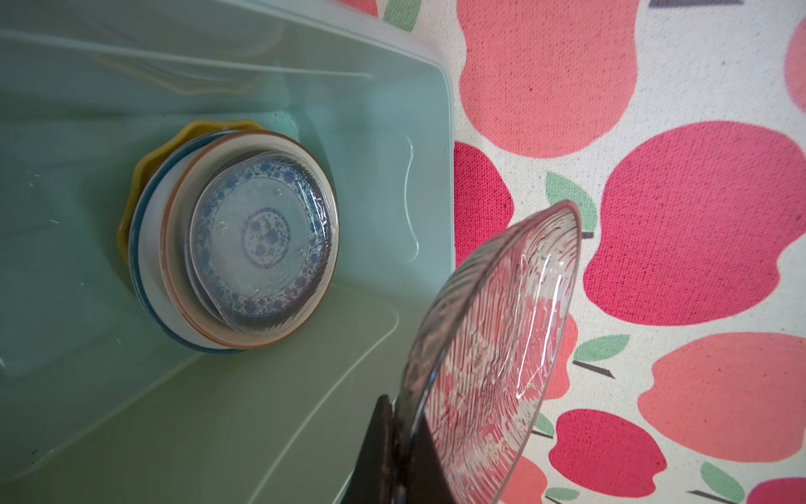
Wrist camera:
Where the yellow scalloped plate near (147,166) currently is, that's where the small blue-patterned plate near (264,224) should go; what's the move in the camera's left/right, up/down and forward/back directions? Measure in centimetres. 6.1 centimetres to the left, 3.6 centimetres up, 5.9 centimetres back
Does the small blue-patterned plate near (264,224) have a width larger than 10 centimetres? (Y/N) Y
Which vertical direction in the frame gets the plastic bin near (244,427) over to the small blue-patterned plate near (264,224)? Up
